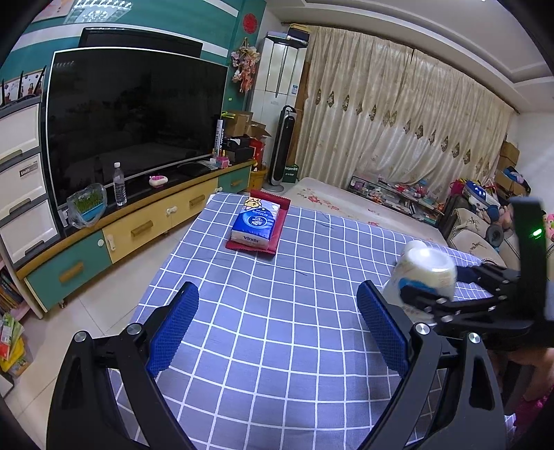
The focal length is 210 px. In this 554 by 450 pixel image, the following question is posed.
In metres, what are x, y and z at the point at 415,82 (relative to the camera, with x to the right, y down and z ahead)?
(1.677, -1.747, 1.670)

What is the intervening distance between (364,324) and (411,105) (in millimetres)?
2746

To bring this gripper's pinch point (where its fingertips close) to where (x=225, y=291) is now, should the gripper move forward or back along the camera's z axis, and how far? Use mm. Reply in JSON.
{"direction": "forward", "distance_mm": 82}

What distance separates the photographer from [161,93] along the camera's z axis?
1.024 metres

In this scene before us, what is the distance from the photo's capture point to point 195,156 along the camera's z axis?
5.143 feet

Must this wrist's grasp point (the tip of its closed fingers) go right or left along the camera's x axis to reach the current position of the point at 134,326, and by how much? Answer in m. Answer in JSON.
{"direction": "left", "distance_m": 0.056}

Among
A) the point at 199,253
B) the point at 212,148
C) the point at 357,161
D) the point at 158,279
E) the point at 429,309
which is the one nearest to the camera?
the point at 429,309

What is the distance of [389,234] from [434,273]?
222 mm

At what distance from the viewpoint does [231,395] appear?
123mm

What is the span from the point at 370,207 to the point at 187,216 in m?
1.693

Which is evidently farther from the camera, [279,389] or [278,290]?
[278,290]

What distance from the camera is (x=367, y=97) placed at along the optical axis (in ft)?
6.686

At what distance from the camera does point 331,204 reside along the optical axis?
1880 millimetres

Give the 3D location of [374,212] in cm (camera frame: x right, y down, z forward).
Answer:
(96.8, -15.8, 192.2)

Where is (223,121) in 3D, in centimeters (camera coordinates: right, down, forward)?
(-43.0, -89.0, 158.0)

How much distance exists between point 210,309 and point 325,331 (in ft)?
0.382

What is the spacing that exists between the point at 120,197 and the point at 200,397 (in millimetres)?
1108

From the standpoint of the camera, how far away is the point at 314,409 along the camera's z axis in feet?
0.397

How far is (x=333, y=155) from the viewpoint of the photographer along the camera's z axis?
2525 millimetres

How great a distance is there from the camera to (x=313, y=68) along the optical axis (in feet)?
6.851

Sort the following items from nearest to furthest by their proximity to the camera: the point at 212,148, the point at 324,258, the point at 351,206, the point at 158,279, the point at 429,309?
the point at 429,309
the point at 158,279
the point at 324,258
the point at 212,148
the point at 351,206

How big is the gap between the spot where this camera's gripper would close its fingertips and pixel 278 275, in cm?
12.1

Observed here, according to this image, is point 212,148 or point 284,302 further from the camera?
point 212,148

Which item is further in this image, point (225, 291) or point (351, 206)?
point (351, 206)

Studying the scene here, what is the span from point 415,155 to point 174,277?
9.248ft

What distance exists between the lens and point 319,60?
2010mm

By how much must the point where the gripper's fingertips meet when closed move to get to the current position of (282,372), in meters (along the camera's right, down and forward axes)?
(0.006, 0.086, 0.018)
